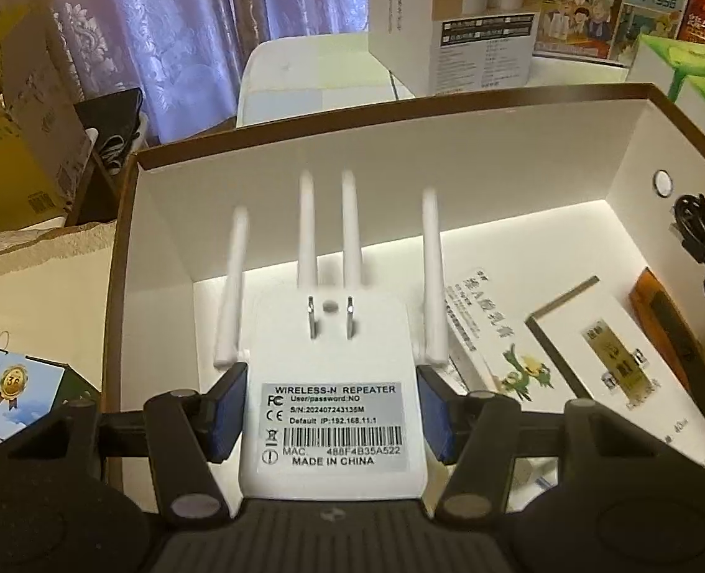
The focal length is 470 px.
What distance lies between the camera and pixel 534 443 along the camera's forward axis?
90mm

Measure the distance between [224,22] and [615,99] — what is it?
1.302 m

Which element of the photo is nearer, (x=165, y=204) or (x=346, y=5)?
(x=165, y=204)

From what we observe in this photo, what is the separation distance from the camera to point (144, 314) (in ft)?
0.652

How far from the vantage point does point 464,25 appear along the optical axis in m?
0.363

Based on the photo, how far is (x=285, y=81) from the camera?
0.460 meters

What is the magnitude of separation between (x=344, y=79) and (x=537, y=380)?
371 mm

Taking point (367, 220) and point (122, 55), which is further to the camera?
point (122, 55)

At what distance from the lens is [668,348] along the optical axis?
10.08 inches

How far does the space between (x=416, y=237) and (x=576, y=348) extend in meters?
0.141

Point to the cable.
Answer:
[700,226]

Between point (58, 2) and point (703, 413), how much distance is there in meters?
1.675

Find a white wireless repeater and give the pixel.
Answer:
(330,325)

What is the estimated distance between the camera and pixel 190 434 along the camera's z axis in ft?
0.270

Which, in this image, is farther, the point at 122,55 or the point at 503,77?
the point at 122,55

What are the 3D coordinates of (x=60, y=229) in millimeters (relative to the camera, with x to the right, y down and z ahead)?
(-547, -102, 743)

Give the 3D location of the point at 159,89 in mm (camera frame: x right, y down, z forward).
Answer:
(-651, -661, 1371)

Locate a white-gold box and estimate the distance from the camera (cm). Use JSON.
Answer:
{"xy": [613, 363], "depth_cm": 23.1}

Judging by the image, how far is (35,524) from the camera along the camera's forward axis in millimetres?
48

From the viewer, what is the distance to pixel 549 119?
0.856 ft
